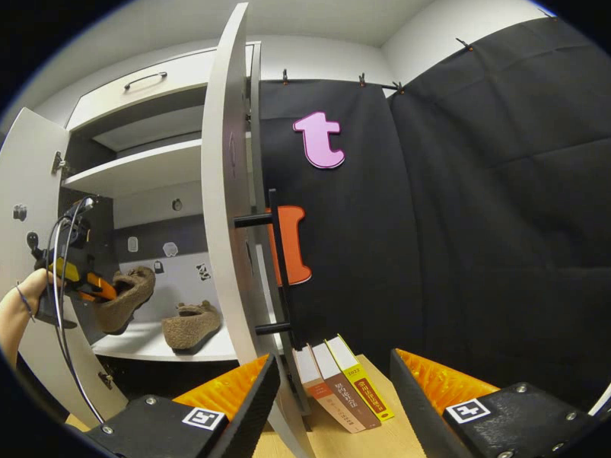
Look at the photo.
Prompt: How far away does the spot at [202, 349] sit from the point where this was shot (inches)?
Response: 15.7 in.

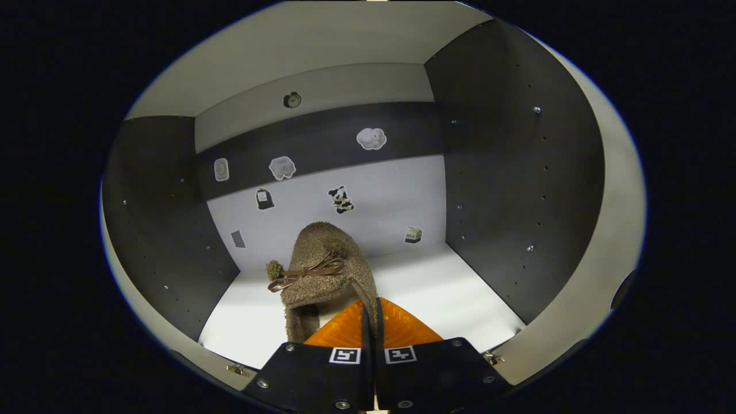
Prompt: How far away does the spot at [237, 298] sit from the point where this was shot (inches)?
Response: 11.0 in.

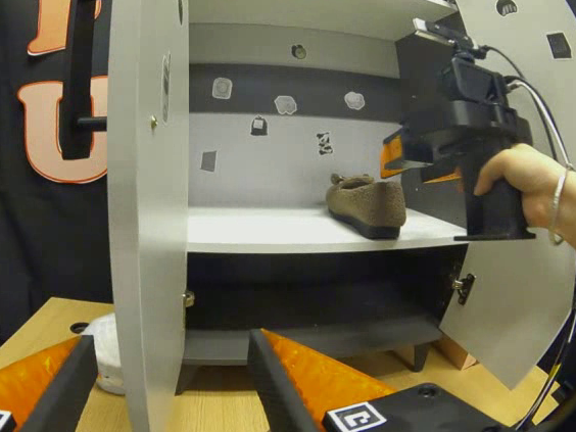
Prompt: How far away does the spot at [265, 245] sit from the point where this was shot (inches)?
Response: 16.7 in.

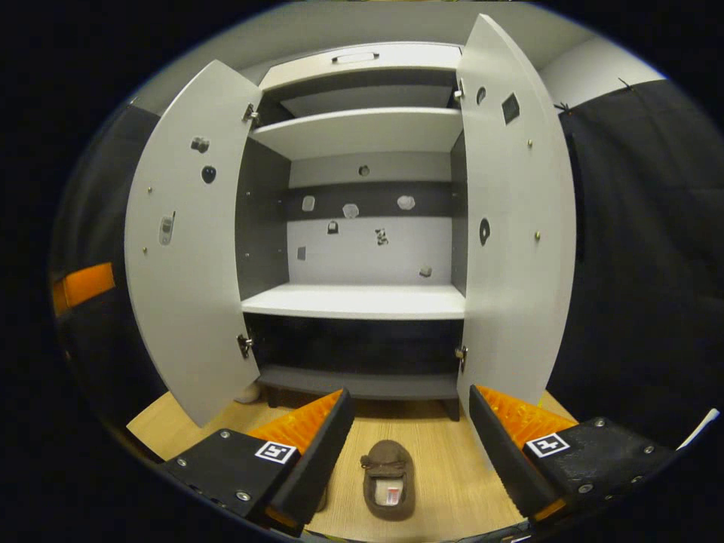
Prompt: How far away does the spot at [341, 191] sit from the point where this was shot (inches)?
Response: 27.4 in.

